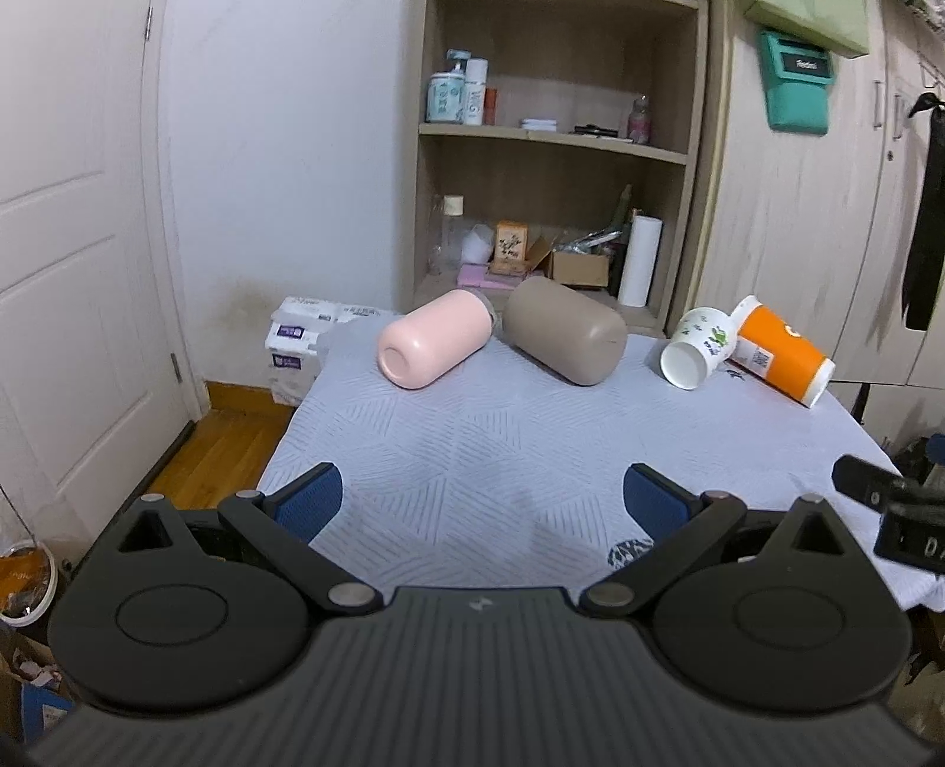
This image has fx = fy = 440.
Jaw opening for the pink tumbler at (x=428, y=342)? Round it. -> Around 2 inches, I'd say.
Estimate depth: the pink tumbler at (x=428, y=342). Round it. -> Maybe 14 inches.
Any idea how far the pink tumbler at (x=428, y=342) is from the white paper cup at (x=703, y=339)? Round it. -> 10 inches or so.
distance camera the orange cup at (x=779, y=355)
Round it. -> Its depth is about 16 inches.
